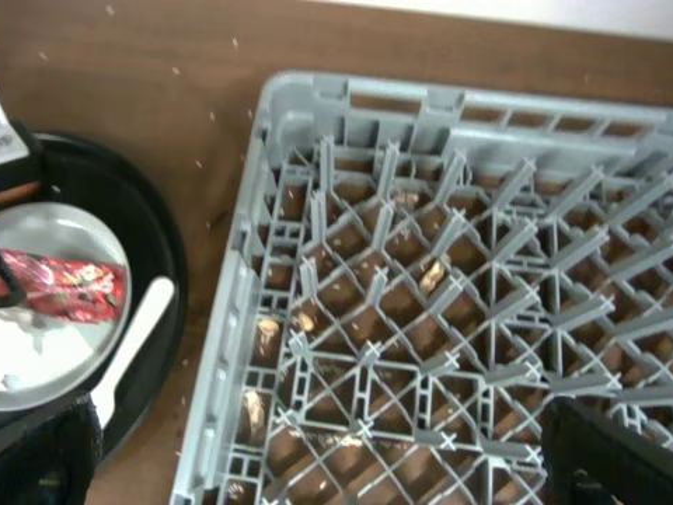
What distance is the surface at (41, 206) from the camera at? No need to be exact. roughly 415 mm
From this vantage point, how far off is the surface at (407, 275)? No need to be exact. roughly 402 mm
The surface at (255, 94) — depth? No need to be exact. roughly 498 mm
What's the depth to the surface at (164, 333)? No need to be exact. roughly 391 mm
